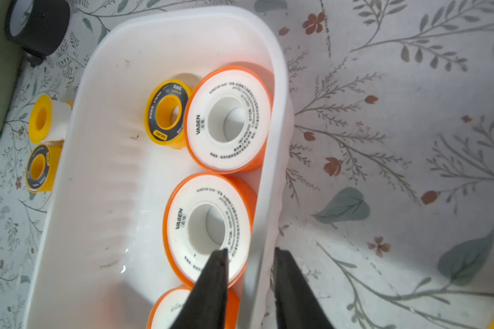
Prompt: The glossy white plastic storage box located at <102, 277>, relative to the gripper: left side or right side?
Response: left

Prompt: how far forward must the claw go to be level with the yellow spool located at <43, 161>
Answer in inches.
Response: 6.4 in

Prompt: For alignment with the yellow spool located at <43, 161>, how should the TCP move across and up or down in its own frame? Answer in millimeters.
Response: 254 mm left / 53 mm down

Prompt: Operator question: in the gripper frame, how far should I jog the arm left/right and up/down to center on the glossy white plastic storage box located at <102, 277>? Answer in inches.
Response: 5.1 in left / 3.8 in down

